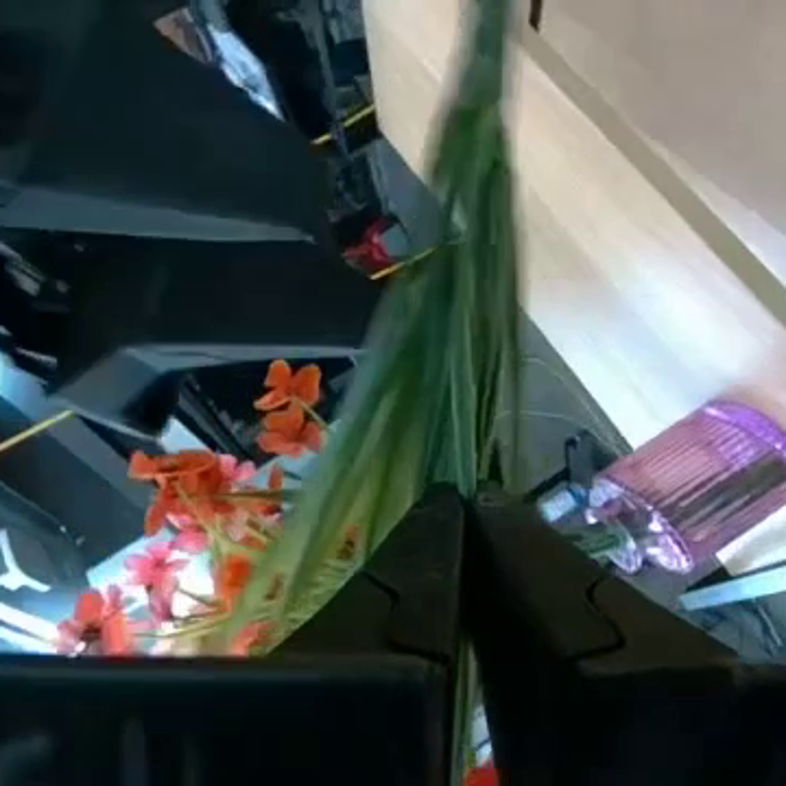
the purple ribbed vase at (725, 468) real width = 3.0 in.
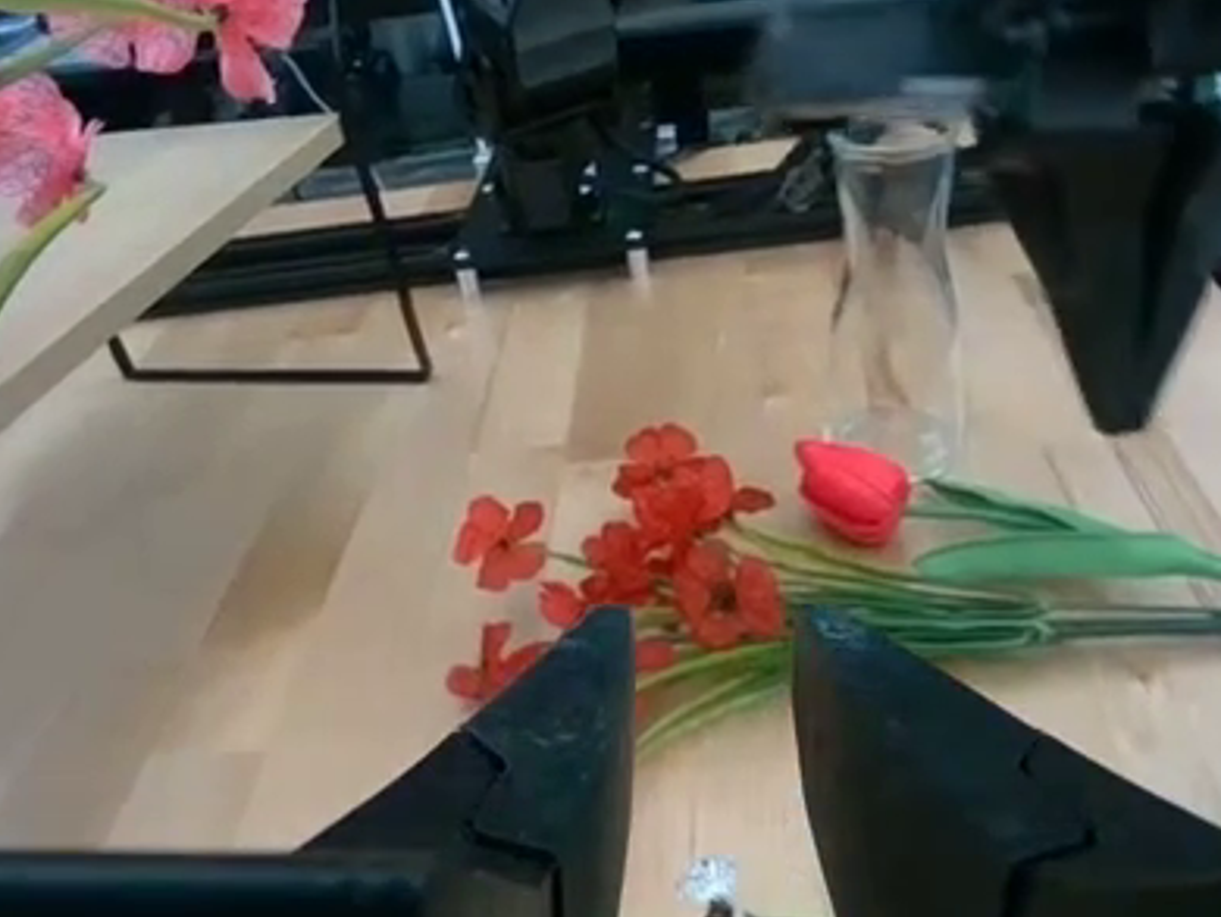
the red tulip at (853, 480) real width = 1.6 in.
